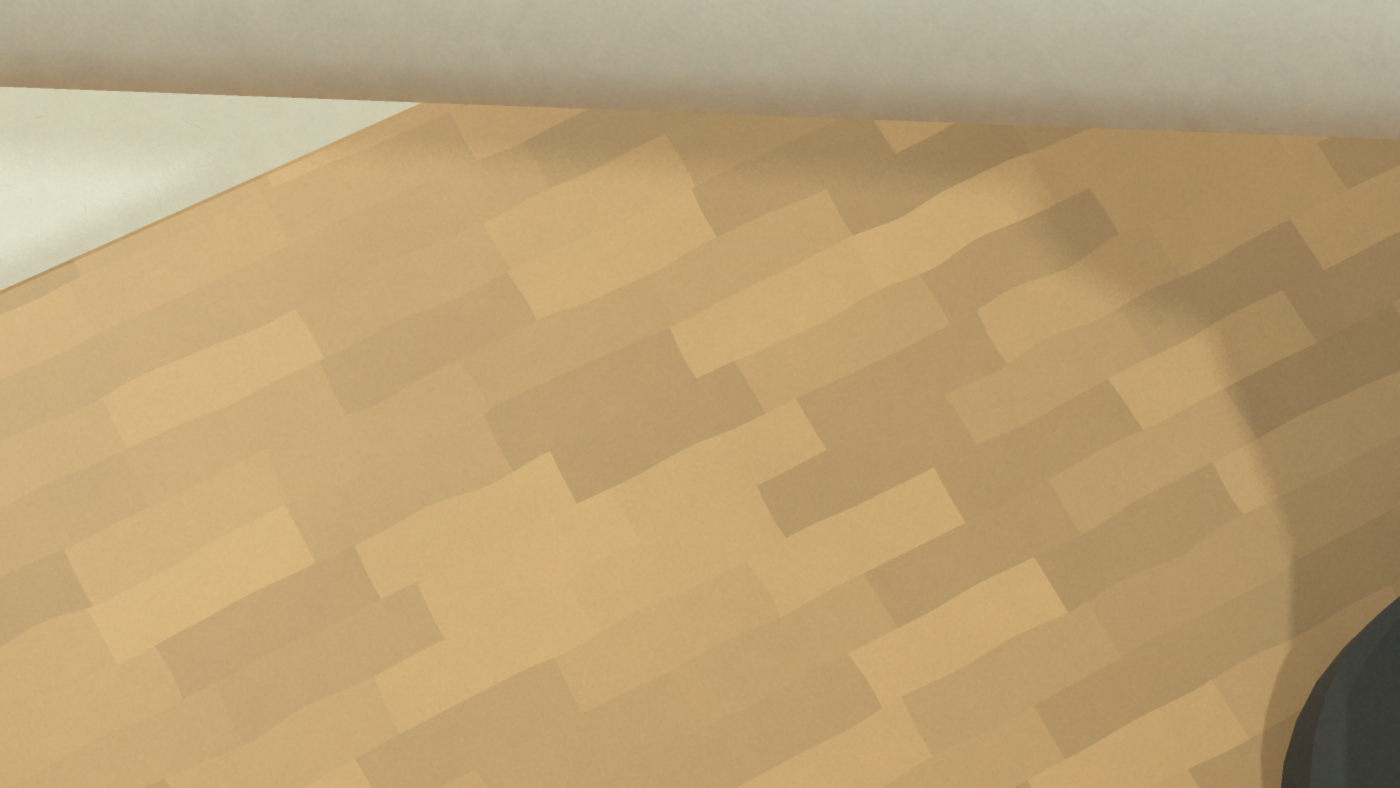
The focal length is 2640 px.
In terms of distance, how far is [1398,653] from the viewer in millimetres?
611

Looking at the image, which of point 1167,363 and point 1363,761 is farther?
point 1167,363

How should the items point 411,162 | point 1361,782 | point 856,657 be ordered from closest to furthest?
point 1361,782 → point 856,657 → point 411,162

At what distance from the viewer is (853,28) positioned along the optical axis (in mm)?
259

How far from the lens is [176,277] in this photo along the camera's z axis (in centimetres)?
66.6

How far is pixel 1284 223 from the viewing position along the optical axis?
689 millimetres

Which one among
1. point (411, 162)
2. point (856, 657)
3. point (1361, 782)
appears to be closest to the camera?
point (1361, 782)

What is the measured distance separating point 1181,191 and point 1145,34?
0.448 meters

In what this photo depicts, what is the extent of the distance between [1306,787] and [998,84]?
0.379 metres

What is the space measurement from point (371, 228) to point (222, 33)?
0.394m

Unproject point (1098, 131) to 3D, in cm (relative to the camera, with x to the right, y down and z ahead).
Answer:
(10.5, -6.9, 69.6)

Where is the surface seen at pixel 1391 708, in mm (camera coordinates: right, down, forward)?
(159, 72, 606)

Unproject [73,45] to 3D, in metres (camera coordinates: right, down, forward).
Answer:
(-0.068, -0.038, 0.288)

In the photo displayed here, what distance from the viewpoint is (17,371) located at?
0.654m

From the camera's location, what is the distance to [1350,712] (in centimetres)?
60.5

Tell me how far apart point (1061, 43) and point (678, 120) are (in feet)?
1.439

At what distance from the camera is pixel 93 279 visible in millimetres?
664

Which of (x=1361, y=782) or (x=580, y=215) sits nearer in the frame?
(x=1361, y=782)

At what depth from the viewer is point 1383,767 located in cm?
60.1

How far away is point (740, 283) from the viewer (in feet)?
2.211

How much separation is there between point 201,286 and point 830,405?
16.1 centimetres
